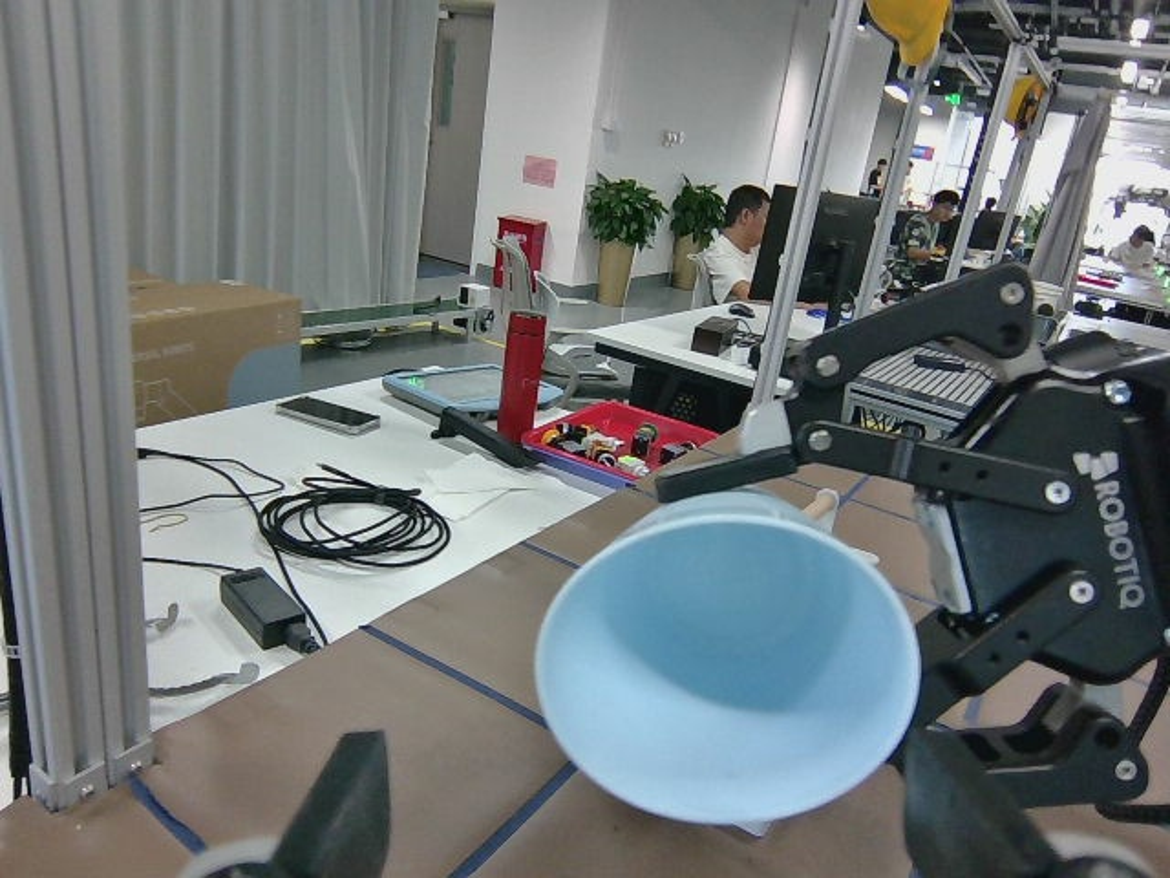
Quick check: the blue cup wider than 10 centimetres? Nope.
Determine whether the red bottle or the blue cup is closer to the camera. blue cup
